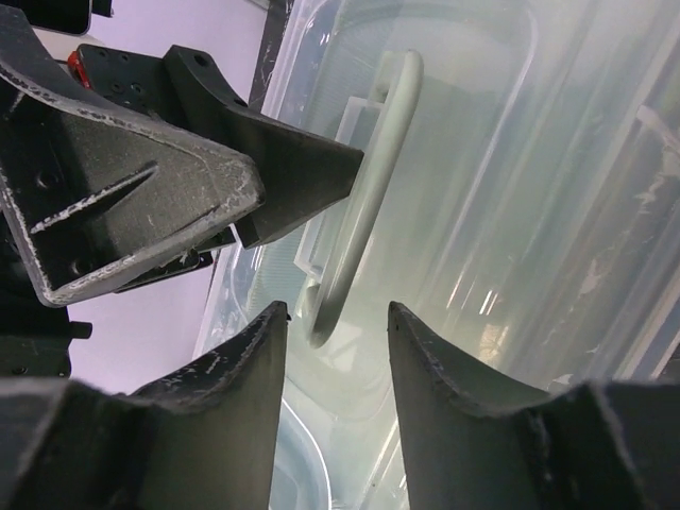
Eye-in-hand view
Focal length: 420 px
viewer distance to the spot at (x=73, y=242)	5.2 inches.
viewer distance to the spot at (x=236, y=341)	4.1 inches.
viewer distance to the spot at (x=593, y=256)	7.0 inches.
viewer distance to the spot at (x=627, y=129)	6.7 inches.
viewer distance to the spot at (x=328, y=71)	8.0 inches.
viewer distance to the spot at (x=413, y=389)	3.7 inches.
